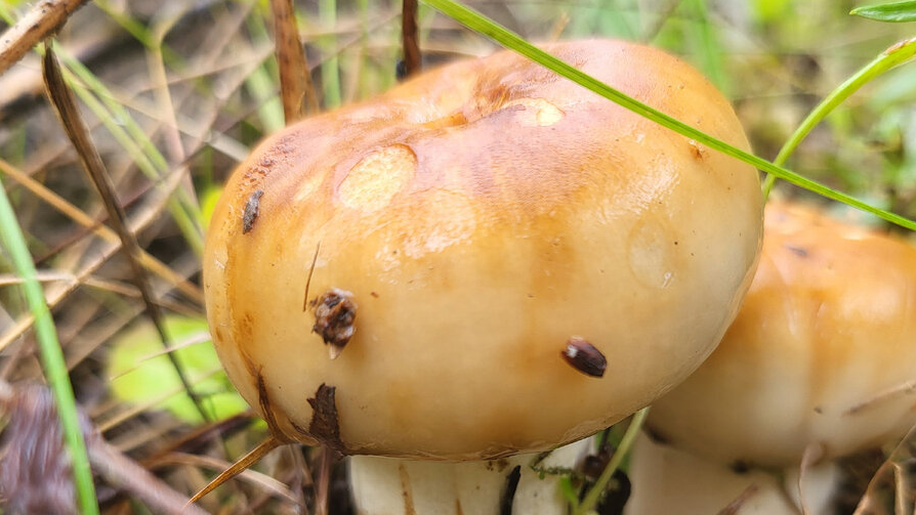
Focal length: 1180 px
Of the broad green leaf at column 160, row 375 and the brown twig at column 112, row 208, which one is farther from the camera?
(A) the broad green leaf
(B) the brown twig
A
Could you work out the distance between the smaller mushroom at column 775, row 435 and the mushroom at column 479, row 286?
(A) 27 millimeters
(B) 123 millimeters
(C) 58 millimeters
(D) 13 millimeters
C
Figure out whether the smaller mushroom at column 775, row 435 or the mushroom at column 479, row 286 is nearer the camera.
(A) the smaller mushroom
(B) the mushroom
B
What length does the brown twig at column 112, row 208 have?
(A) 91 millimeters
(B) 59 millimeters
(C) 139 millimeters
B
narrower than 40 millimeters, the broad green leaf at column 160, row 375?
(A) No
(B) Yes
B
